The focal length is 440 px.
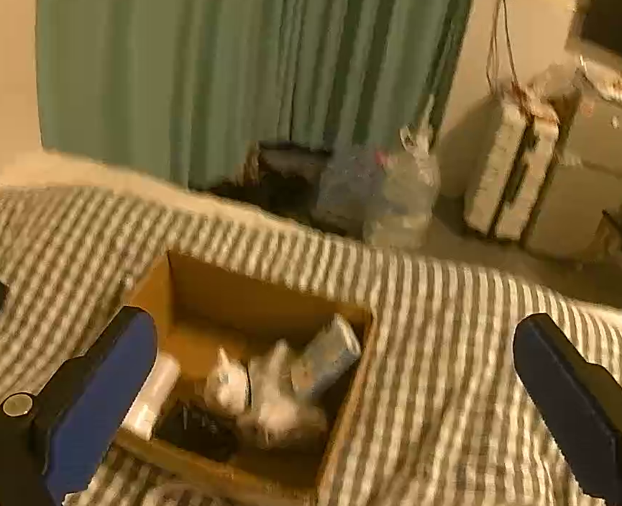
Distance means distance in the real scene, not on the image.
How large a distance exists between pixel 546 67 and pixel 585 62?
0.681 ft

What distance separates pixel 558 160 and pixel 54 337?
1887mm

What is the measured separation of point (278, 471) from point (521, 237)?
1855mm

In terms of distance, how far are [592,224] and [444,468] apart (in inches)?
73.06

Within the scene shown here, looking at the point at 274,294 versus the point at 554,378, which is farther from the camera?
the point at 274,294

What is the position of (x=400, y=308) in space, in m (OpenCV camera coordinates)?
(0.102, 0.066, 0.502)

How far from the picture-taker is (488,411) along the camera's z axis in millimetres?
410

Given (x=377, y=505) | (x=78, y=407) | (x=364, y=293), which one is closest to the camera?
(x=78, y=407)

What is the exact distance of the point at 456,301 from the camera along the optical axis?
49.9cm

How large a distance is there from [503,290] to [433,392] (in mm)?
159

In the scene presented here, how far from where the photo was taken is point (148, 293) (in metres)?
0.419

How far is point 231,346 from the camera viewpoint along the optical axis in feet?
1.559

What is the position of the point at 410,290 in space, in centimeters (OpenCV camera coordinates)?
(11.7, 4.6, 51.6)

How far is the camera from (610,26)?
1467mm

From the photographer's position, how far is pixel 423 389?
440 mm

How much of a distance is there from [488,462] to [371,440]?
0.117m

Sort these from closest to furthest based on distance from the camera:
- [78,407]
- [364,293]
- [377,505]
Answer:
[78,407] < [377,505] < [364,293]

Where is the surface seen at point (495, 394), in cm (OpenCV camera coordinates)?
(19.0, 15.6, 42.2)

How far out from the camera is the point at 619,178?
5.302 ft

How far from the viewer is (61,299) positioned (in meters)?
0.447

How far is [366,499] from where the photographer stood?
14.65 inches

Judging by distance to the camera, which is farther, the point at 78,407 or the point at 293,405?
the point at 293,405

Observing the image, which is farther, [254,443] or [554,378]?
[254,443]
